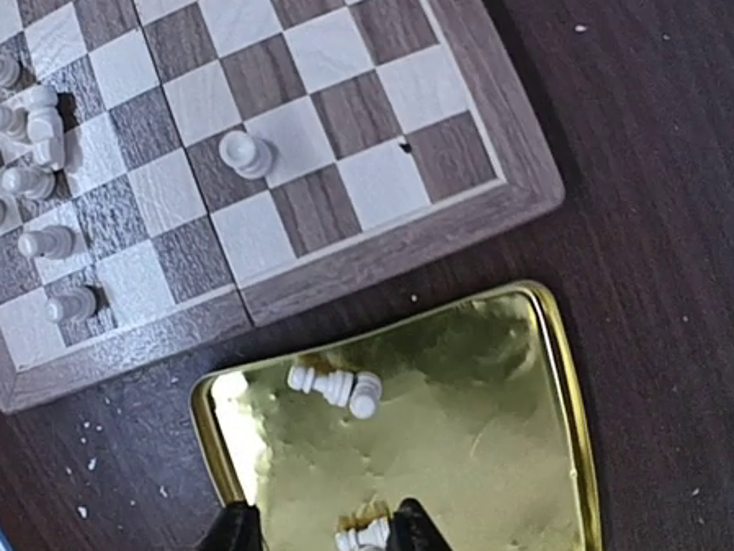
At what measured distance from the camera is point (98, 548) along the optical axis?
0.26m

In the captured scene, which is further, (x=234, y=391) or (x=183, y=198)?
(x=234, y=391)

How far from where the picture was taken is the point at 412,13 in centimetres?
21.6

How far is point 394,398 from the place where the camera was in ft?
0.84

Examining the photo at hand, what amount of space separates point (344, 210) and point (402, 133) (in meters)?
0.04

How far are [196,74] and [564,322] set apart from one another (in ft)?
0.67

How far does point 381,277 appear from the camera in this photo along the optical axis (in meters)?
0.23

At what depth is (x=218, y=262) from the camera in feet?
0.74

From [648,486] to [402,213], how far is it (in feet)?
0.69

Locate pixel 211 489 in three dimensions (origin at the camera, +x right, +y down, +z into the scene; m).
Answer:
(-0.076, 0.110, 0.261)

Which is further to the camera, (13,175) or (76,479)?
(76,479)

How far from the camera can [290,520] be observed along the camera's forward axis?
0.26m

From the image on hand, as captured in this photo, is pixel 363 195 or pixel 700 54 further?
pixel 700 54

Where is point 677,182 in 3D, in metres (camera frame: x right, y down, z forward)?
(0.163, -0.045, 0.257)

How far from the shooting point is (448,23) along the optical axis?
0.22 m

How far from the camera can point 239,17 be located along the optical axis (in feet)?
0.71

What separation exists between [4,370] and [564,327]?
274 millimetres

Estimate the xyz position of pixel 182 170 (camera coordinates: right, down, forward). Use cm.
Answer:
(-7.7, -4.4, 22.2)

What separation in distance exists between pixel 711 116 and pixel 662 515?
224 millimetres

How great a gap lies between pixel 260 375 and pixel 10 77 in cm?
18.6

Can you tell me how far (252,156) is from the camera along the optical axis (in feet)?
0.67
